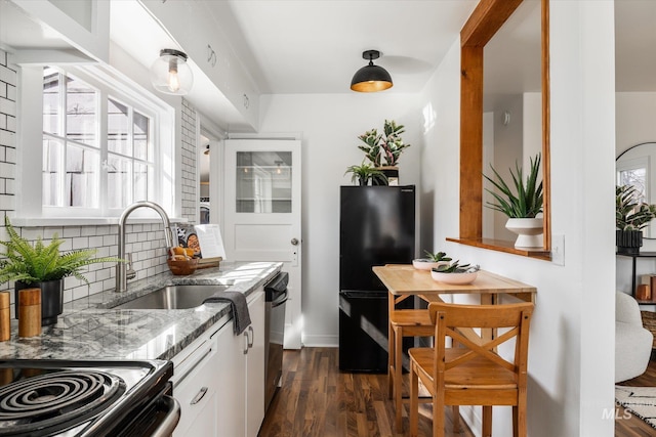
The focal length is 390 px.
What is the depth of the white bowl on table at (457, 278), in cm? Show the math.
Edge pixels: (431, 276), (477, 277)
True size ~ 22.3 cm
Apparent size = sqrt((477 - 431)**2 + (277 - 276)**2) = 46 px
Distance = focal length * true size / apparent size = 390 * 22.3 / 46 = 189.1 cm
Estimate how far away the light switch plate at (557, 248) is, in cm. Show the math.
Edge pixels: (558, 234), (558, 265)
True size ~ 12.1 cm
Apparent size = 265 - 234 = 31 px
Distance = focal length * true size / apparent size = 390 * 12.1 / 31 = 152.2 cm
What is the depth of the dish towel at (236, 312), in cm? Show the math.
Edge pixels: (214, 294), (249, 328)
True size ~ 21.0 cm
Apparent size = sqrt((249 - 214)**2 + (328 - 294)**2) = 49 px
Distance = focal length * true size / apparent size = 390 * 21.0 / 49 = 167.1 cm
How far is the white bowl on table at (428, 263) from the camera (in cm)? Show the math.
Edge pixels: (412, 260), (448, 263)
True size ~ 21.8 cm
Apparent size = sqrt((448 - 412)**2 + (263 - 260)**2) = 36 px
Distance = focal length * true size / apparent size = 390 * 21.8 / 36 = 236.2 cm
